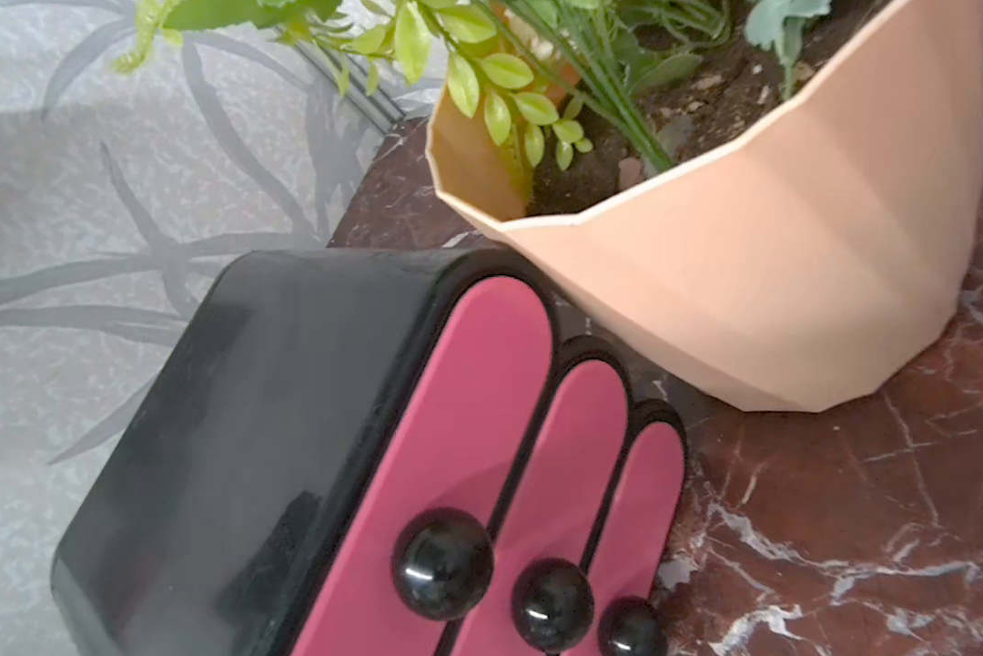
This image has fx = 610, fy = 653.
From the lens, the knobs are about eighteen centimetres away.
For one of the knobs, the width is three centimetres.
